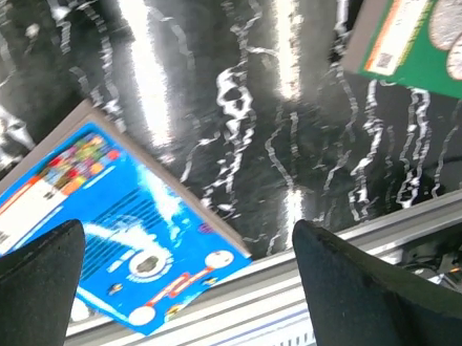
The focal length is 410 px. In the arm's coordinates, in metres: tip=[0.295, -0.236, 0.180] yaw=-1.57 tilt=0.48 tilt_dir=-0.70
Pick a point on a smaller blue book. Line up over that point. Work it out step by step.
Smaller blue book: pixel (158, 249)
Going straight down, the gripper lands at: (118, 91)
Error right in the picture ≈ 0.019 m
Error up in the picture ≈ -0.128 m
Picture right, in the arm's axes = (cos(yaw), sin(yaw)) = (cos(-1.57), sin(-1.57)) = (0.001, -1.000)
Picture up, in the arm's axes = (-sin(yaw), cos(yaw)) = (1.000, 0.001)
Move = error right × picture right + error up × picture up = 0.019 × (0.001, -1.000) + (-0.128) × (1.000, 0.001) = (-0.128, -0.019) m
New position = tip + move = (0.295, -0.236) + (-0.128, -0.019) = (0.167, -0.255) m
Length of the move = √((-0.128)² + (-0.019)²) = 0.129 m
Lined up before moving (within 0.02 m)? 0.129 ≥ 0.02, so no
